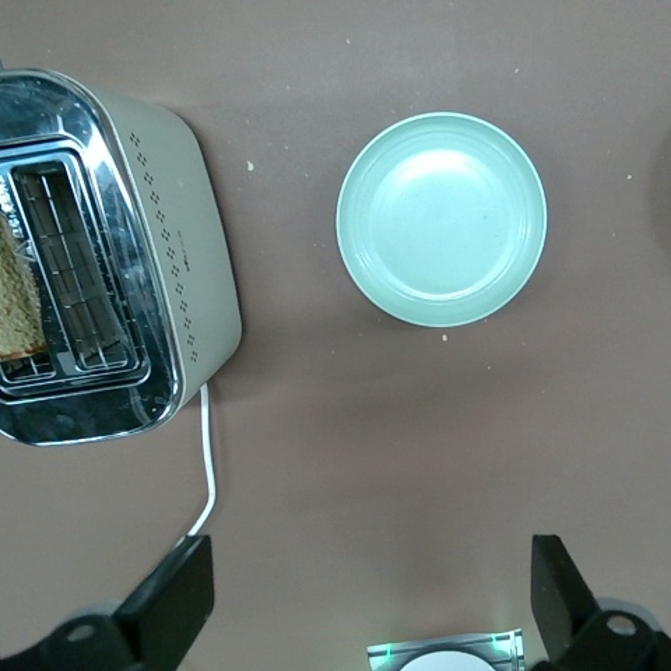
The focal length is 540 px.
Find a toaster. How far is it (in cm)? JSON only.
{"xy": [94, 175], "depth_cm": 34.2}
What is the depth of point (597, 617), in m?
0.109
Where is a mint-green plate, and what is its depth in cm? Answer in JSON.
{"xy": [442, 206], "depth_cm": 52.3}
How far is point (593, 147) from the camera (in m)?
0.516
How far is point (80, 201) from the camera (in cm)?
34.6
